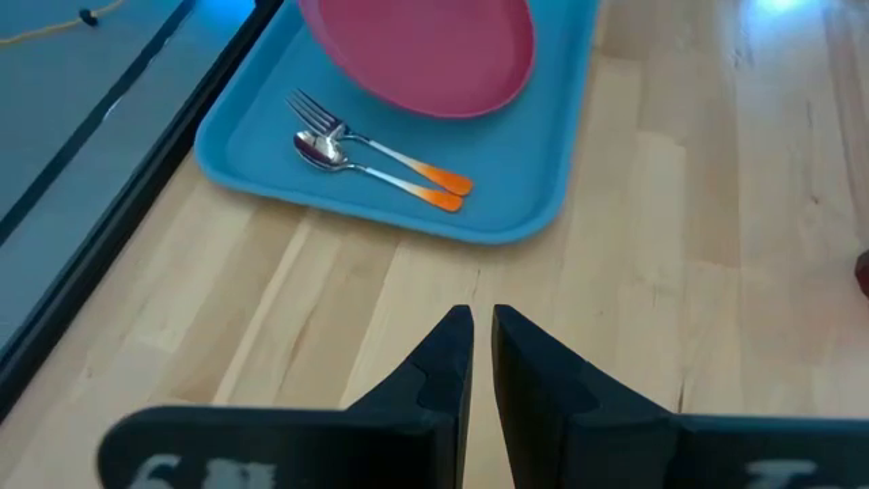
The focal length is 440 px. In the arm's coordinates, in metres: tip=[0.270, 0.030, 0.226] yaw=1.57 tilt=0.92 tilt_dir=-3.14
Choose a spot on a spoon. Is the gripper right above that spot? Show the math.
Spoon: pixel (318, 151)
Where the gripper would land: (455, 457)
Gap right in the picture ~ -0.124 m
Gap up in the picture ~ 0.255 m
Picture right, in the arm's axes = (cos(yaw), sin(yaw)) = (cos(1.57), sin(1.57)) = (0.001, 1.000)
Picture up, in the arm's axes = (-sin(yaw), cos(yaw)) = (-1.000, 0.001)
Move = gap right * picture right + gap up * picture up = -0.124 * (0.001, 1.000) + 0.255 * (-1.000, 0.001) = (-0.255, -0.124) m
New position = tip + move = (0.270, 0.030) + (-0.255, -0.124) = (0.015, -0.094) m
Distance to move = sqrt((-0.255)**2 + (-0.124)**2) = 0.284 m
Lined up (within 0.02 m)? 0.284 >= 0.02, so no
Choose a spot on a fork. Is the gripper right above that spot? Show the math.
Fork: pixel (312, 113)
Where the gripper would land: (455, 457)
Gap right in the picture ~ -0.141 m
Gap up in the picture ~ 0.317 m
Picture right, in the arm's axes = (cos(yaw), sin(yaw)) = (cos(1.57), sin(1.57)) = (0.001, 1.000)
Picture up, in the arm's axes = (-sin(yaw), cos(yaw)) = (-1.000, 0.001)
Move = gap right * picture right + gap up * picture up = -0.141 * (0.001, 1.000) + 0.317 * (-1.000, 0.001) = (-0.317, -0.141) m
New position = tip + move = (0.270, 0.030) + (-0.317, -0.141) = (-0.047, -0.111) m
Distance to move = sqrt((-0.317)**2 + (-0.141)**2) = 0.347 m
Lined up (within 0.02 m)? 0.347 >= 0.02, so no
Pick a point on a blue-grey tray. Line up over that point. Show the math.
Blue-grey tray: pixel (508, 148)
Where the gripper would land: (455, 457)
Gap right in the picture ~ 0.056 m
Gap up in the picture ~ 0.271 m
Picture right, in the arm's axes = (cos(yaw), sin(yaw)) = (cos(1.57), sin(1.57)) = (0.001, 1.000)
Picture up, in the arm's axes = (-sin(yaw), cos(yaw)) = (-1.000, 0.001)
Move = gap right * picture right + gap up * picture up = 0.056 * (0.001, 1.000) + 0.271 * (-1.000, 0.001) = (-0.271, 0.056) m
New position = tip + move = (0.270, 0.030) + (-0.271, 0.056) = (-0.001, 0.086) m
Distance to move = sqrt((-0.271)**2 + 0.056**2) = 0.277 m
Lined up already (within 0.02 m)? 0.277 >= 0.02, so no
